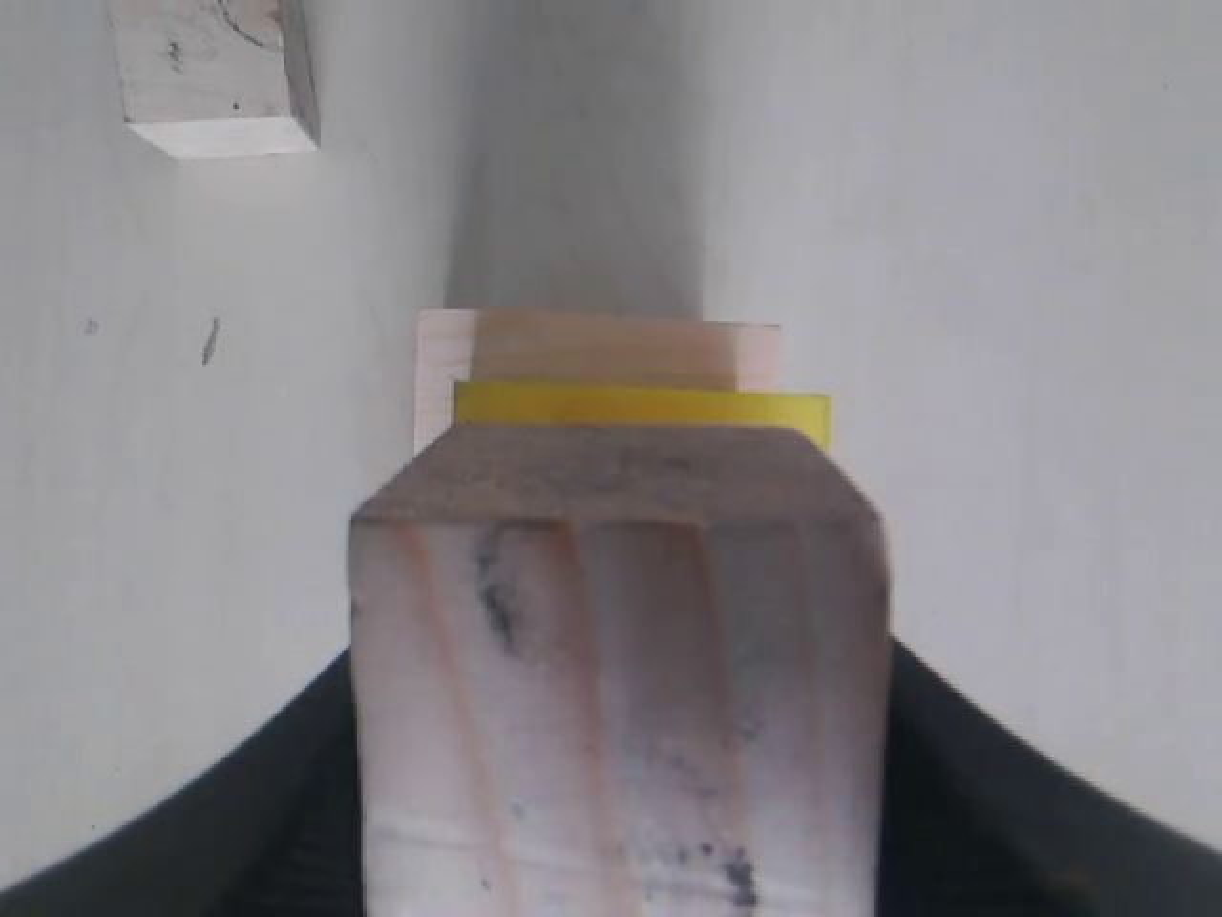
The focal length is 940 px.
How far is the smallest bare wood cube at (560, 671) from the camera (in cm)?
8.0
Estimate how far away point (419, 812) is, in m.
0.079
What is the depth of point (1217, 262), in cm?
32.3
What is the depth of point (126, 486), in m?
0.283
